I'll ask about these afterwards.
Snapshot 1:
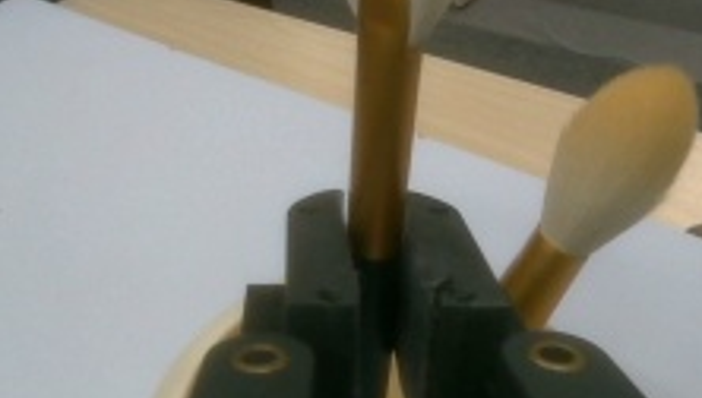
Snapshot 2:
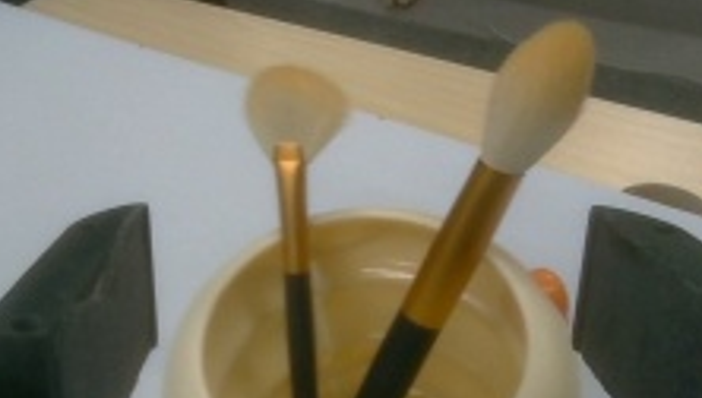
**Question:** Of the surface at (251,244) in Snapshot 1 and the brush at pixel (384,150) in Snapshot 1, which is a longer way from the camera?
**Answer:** The surface at (251,244) in Snapshot 1

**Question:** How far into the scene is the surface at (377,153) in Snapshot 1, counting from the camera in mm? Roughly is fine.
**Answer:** 90 millimeters

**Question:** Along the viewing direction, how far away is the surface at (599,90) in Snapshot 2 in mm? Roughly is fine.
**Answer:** 1511 millimeters

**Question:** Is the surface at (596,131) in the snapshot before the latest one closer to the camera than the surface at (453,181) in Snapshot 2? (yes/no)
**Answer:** Yes

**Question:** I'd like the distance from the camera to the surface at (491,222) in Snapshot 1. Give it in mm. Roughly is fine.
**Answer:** 312 millimeters

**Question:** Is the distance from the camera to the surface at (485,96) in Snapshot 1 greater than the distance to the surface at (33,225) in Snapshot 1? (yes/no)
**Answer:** Yes

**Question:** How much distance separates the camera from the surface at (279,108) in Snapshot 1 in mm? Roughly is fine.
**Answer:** 393 millimeters

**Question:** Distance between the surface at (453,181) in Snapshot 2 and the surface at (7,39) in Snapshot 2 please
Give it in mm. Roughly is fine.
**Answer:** 363 millimeters

